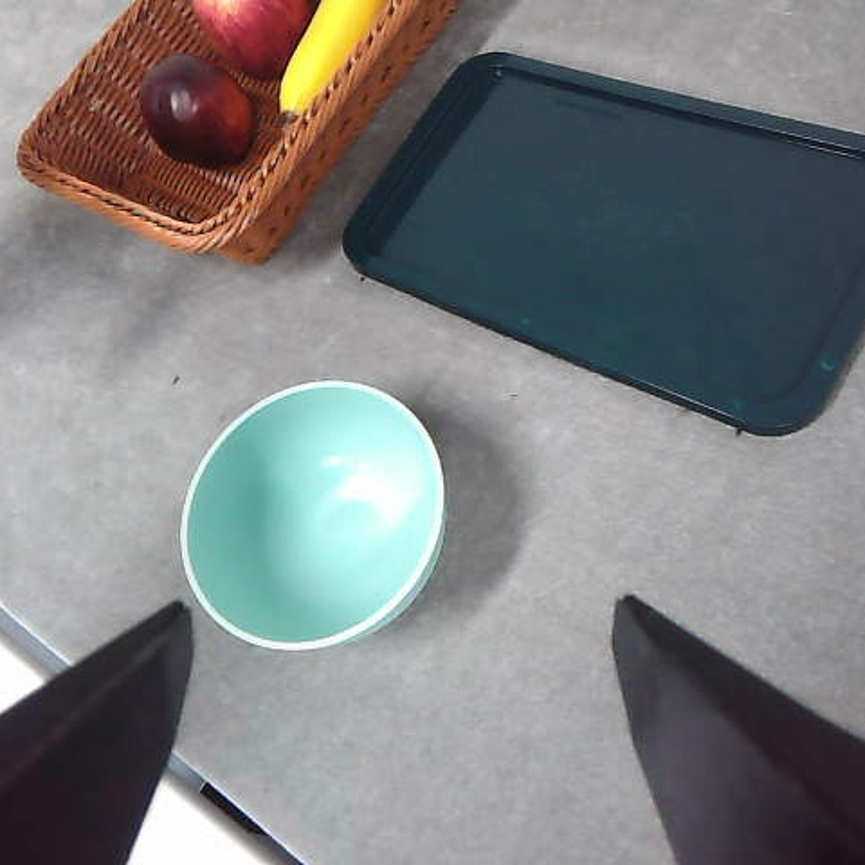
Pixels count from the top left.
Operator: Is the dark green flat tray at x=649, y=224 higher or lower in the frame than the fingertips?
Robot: higher
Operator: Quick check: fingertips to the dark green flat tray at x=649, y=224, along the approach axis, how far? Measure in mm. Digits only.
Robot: 318
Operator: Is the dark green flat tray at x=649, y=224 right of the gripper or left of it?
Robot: right
